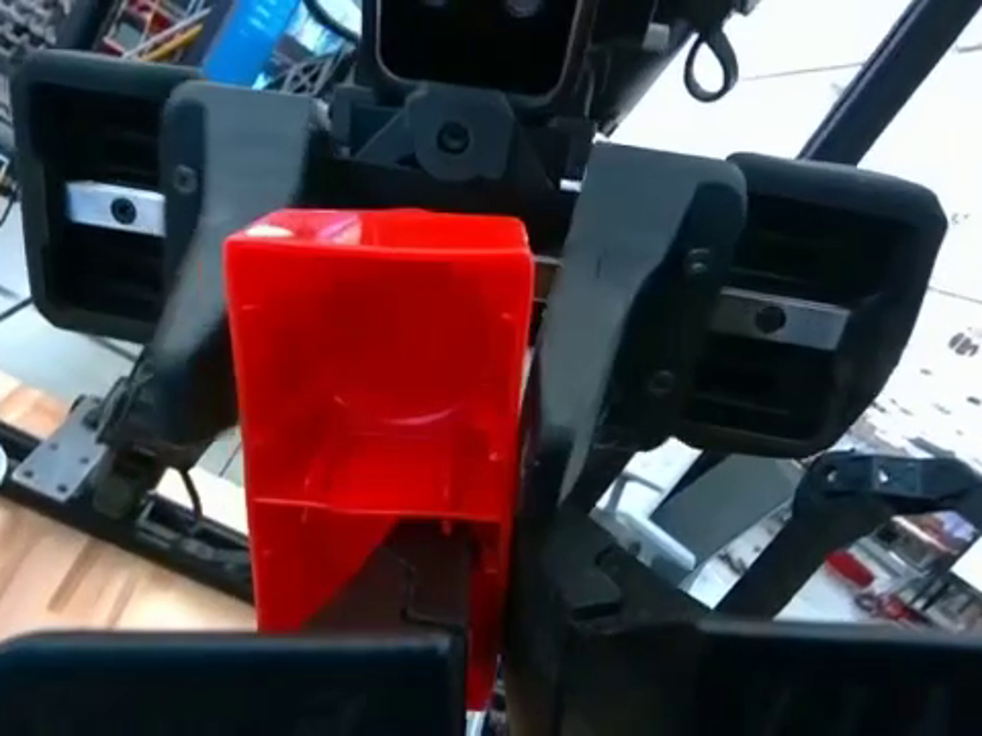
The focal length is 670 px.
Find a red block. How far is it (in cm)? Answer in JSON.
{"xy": [379, 297], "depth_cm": 7.6}
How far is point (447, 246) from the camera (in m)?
0.076
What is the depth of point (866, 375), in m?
0.134
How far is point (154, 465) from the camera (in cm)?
59.0
